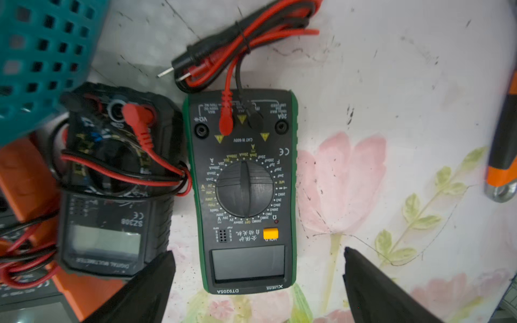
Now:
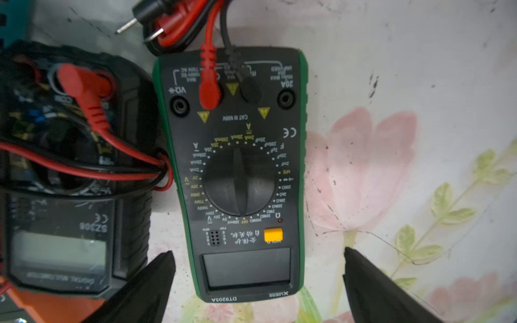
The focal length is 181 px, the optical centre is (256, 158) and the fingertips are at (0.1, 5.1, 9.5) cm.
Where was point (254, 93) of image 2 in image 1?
[258, 122]
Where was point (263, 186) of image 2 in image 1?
[263, 193]
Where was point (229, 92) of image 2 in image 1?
[239, 121]
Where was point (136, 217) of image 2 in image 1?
[163, 215]
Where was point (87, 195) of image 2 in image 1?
[129, 197]
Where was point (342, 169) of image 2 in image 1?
[327, 181]
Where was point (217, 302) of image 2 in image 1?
[221, 295]
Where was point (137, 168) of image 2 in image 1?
[168, 177]
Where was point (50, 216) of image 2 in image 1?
[99, 213]
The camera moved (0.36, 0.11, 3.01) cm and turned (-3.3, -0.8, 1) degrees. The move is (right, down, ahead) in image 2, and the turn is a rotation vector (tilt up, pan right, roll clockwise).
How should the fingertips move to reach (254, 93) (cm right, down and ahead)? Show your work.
Same point in image 1: (258, 122)
Lens distortion: small
With the camera's turn undone = (258, 122) rotated by (3.3, 0.8, -1) degrees = (260, 111)
Disparity in y = 111 − 93 = 18 px
Pixels from centre = 111 − 158 = -47 px
Depth = (focal length × move down − pixels from centre × move ahead) ÷ disparity = (181 × 0.11 − (-47) × 3.01) ÷ 18 = (19.91 − (-141.47)) ÷ 18 = 161.38 ÷ 18 = 9.0 cm
Right of the camera ≈ -0.1 cm
Down from the camera ≈ -3.0 cm
Offset = (right, down, depth) − fingertips = (-0.1, -3.0, 9.0) − (0.1, 5.1, 9.5) = (-0.2, -8.1, -0.5) cm
Between the fingers? no
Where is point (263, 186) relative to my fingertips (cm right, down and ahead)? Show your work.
Same point in image 1: (263, 193)
Lens distortion: small
With the camera's turn undone = (263, 193) rotated by (3.3, 0.8, -1) degrees = (266, 182)
Disparity in y = 182 − 186 = -4 px, too small to triangulate
Depth ≈ 11.1 cm
Right of the camera = (x − centre x) × depth ÷ focal length = (263 − 256) × 11.1 ÷ 181 = 0.4 cm
Down from the camera = (y − centre y) × depth ÷ focal length = (186 − 158) × 11.1 ÷ 181 = 1.7 cm
Offset = (right, down, depth) − fingertips = (0.4, 1.7, 11.1) − (0.1, 5.1, 9.5) = (0.3, -3.4, 1.6) cm
Between the fingers? no
